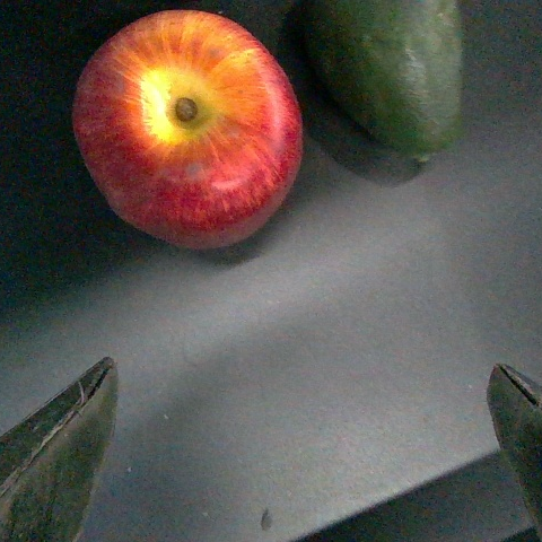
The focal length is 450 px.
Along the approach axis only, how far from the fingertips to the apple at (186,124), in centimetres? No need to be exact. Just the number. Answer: 6
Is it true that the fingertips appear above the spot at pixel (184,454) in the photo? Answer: Yes.
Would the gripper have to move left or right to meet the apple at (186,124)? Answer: left
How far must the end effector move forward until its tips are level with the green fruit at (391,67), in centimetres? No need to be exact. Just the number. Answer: 10
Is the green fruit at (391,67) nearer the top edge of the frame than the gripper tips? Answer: Yes.
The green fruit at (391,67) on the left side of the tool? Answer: No.
